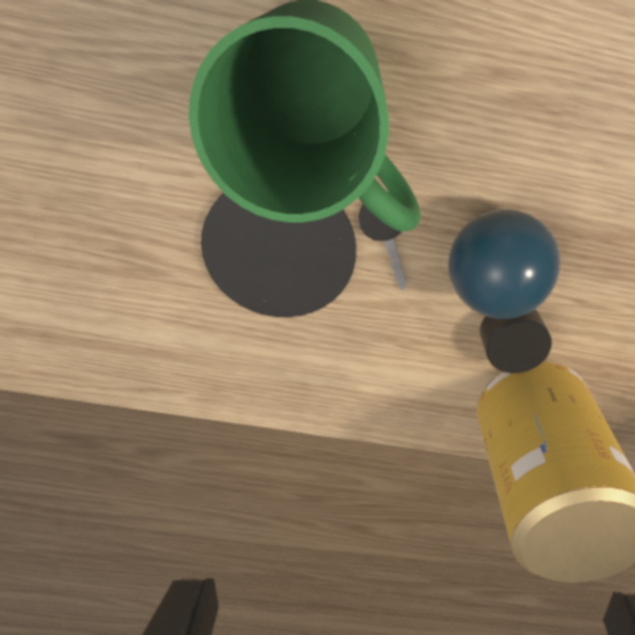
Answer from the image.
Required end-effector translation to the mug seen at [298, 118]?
Left: 47 millimetres, then up: 54 millimetres, then forward: 217 millimetres.
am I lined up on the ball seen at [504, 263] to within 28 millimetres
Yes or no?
No.
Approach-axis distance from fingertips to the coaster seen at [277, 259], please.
220 millimetres.
